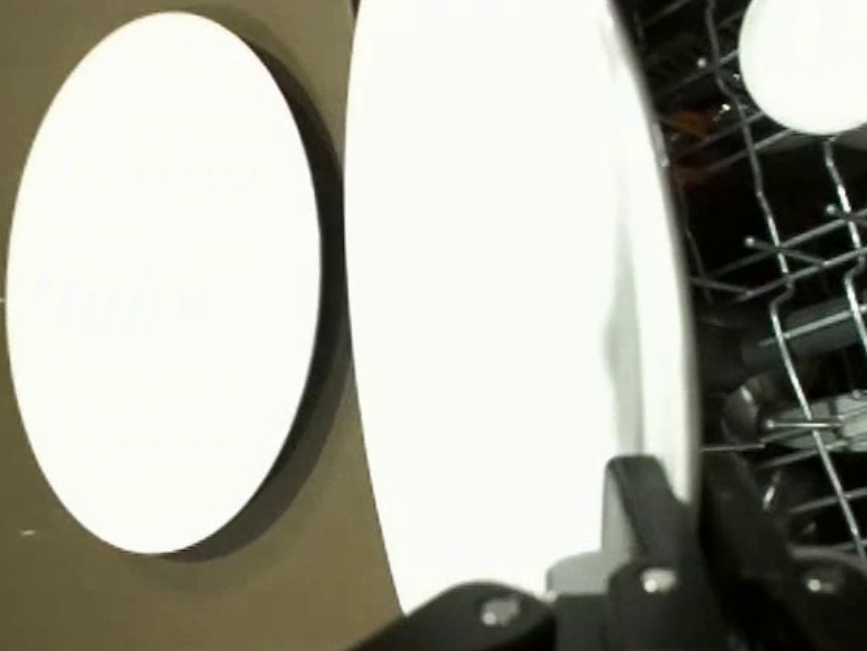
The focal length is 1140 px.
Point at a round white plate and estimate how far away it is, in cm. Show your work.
Location: (164, 239)
Edges: (147, 551), (180, 15)
Size in the image = sqrt((180 - 147)^2 + (551 - 15)^2) = 537 px
Actual size: about 20.0 cm
Depth = focal length * actual size / size in the image = 1140 * 20.0 / 537 = 42.5 cm
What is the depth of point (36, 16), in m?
0.512
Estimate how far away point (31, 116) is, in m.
0.517
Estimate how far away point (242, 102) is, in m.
0.401
